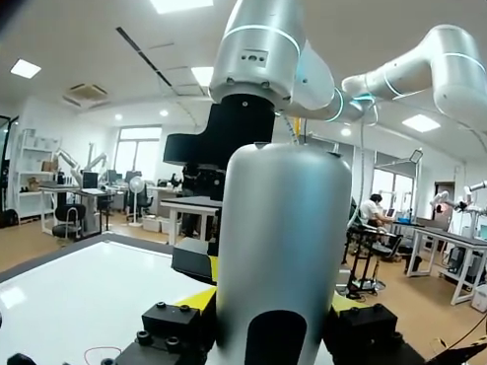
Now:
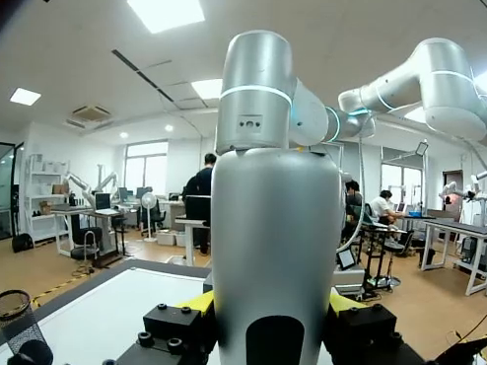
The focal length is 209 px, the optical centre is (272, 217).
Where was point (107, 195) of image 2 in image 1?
[95, 175]
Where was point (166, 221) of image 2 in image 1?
[152, 207]
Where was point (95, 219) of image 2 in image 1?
[80, 198]
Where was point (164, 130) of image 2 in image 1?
[159, 115]
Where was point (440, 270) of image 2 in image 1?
[425, 278]
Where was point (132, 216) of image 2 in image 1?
[119, 199]
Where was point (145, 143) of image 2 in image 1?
[139, 127]
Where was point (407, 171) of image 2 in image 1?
[399, 178]
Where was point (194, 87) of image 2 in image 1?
[194, 73]
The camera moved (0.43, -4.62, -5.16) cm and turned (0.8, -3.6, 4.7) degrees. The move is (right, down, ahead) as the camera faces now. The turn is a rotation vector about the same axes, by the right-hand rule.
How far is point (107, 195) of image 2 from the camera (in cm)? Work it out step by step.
Same point in image 1: (95, 175)
Lens distortion: too large to triangulate
Estimated depth ≈ 221.7 cm
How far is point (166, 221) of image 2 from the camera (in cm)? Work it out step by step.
Same point in image 1: (152, 207)
Lens distortion: too large to triangulate
Estimated depth ≈ 456.4 cm
